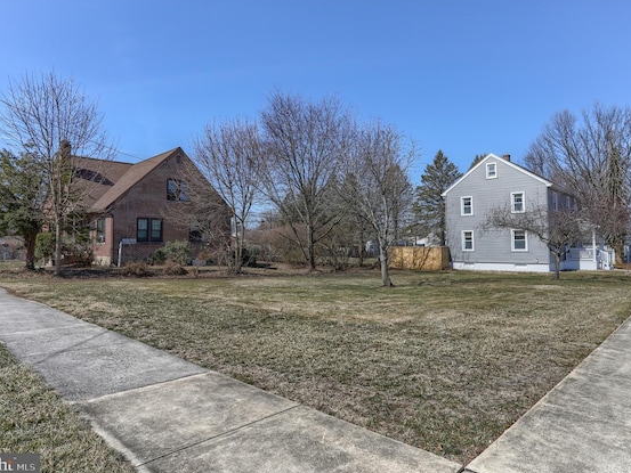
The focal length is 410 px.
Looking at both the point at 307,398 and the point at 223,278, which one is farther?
the point at 223,278

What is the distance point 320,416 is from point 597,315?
800cm

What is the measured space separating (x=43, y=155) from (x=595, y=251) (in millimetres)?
30602

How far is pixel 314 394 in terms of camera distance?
3.88 metres

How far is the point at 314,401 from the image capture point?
3709 millimetres

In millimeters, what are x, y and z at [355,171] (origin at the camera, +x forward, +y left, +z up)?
(14385, -1424, 2314)

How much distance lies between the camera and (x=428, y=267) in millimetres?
26778

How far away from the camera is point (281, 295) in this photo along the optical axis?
12.1 meters

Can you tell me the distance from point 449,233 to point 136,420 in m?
27.7

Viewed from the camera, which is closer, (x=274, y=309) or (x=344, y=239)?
(x=274, y=309)

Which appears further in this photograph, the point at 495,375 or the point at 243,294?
the point at 243,294

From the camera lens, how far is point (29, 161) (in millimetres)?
17501

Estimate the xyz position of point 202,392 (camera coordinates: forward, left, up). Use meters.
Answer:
(3.91, 1.08, -1.49)

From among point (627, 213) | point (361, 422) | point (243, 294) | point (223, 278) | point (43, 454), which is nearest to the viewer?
point (43, 454)

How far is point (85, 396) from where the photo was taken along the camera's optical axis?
3821 mm

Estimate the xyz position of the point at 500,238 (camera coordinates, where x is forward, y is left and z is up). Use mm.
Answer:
(25658, -11831, -139)

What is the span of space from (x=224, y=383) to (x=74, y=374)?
66.5 inches

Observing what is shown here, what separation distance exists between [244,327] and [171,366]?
2.37 m

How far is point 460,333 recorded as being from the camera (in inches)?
263

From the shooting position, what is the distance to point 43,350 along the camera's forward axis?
17.8 ft

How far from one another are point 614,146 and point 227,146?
30192 mm

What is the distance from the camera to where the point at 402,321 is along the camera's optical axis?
25.3ft

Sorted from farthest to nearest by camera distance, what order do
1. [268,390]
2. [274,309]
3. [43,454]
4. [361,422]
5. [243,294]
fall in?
[243,294]
[274,309]
[268,390]
[361,422]
[43,454]
